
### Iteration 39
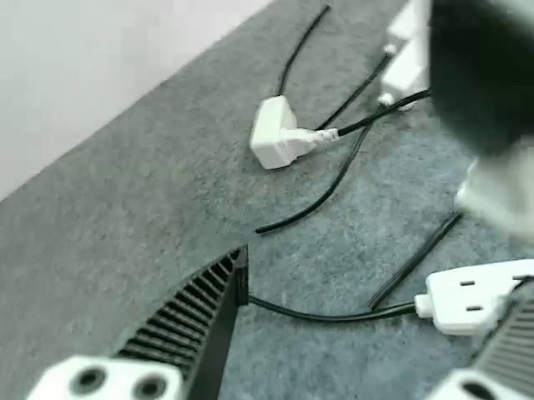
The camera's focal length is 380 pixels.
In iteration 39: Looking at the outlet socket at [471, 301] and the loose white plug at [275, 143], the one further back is the loose white plug.
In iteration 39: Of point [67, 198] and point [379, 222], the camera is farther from point [67, 198].

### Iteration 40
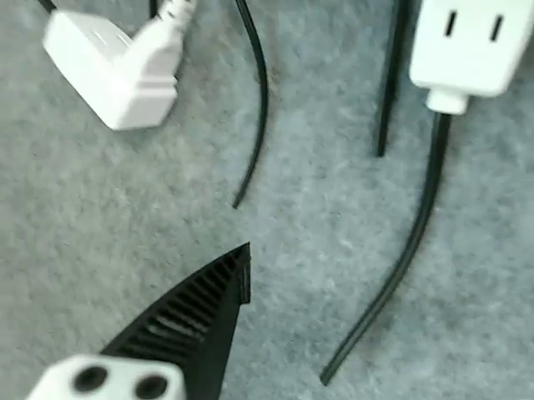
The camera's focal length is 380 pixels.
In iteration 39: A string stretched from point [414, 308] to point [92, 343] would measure 229 millimeters.
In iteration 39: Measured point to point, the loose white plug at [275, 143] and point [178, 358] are 187 millimeters apart.
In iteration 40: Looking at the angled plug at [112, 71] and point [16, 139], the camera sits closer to the angled plug at [112, 71].
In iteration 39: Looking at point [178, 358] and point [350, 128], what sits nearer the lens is point [178, 358].
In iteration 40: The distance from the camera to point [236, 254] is 120 millimeters.
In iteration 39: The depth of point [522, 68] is 62 millimeters.
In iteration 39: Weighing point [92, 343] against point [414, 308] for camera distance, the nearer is point [414, 308].
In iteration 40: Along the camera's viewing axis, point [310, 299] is 177 millimeters out.
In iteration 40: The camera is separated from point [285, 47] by 144 millimeters.
